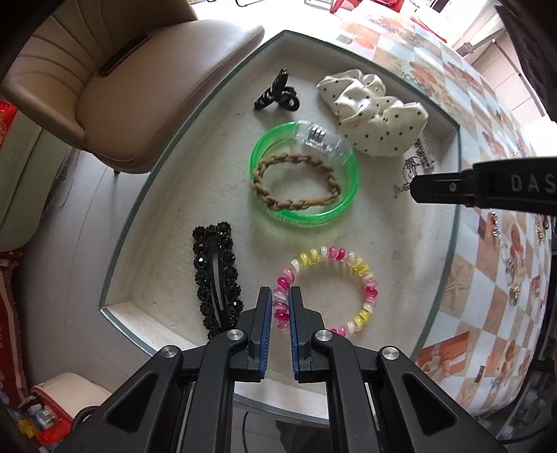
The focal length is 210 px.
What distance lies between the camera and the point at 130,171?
288 millimetres

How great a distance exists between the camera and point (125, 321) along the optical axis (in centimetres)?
10.6

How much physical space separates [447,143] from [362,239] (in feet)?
0.513

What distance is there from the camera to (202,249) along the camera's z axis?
0.133 meters

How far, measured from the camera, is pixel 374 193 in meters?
0.152

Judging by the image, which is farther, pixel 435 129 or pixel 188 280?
pixel 435 129

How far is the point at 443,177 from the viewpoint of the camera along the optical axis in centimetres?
9.4

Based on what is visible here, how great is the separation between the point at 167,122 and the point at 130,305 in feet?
0.975

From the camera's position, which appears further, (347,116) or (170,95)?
(170,95)

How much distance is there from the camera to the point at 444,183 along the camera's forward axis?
0.093 m

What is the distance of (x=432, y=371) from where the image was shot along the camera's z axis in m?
0.145

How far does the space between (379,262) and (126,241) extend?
17.4 centimetres

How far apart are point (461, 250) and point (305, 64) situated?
0.814 feet

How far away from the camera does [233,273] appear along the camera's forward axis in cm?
13.2

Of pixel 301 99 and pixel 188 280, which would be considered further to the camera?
pixel 301 99

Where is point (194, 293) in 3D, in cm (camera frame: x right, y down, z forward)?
(-5.9, 3.8, 13.6)

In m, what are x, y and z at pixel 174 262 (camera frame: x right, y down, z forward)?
(-0.074, 0.018, 0.137)

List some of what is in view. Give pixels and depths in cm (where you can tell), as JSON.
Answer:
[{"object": "tan chair", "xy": [122, 87]}, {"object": "white-lined tray", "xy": [146, 223], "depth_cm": 12.3}, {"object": "pink-yellow spiral hair tie", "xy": [365, 277]}, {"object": "green bangle", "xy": [345, 206]}, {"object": "braided tan hair tie", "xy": [265, 167]}, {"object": "black beaded barrette", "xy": [218, 275], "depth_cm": 13.0}]
